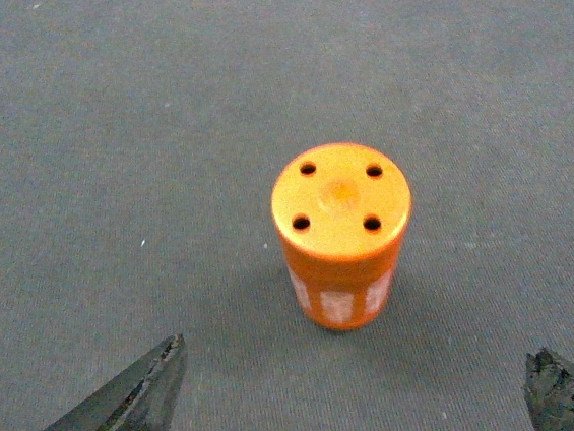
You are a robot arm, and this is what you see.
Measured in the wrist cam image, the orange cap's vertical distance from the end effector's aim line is 0.5 in up.
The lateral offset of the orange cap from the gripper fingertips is 0.1 in to the left.
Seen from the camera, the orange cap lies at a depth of 4.7 in.
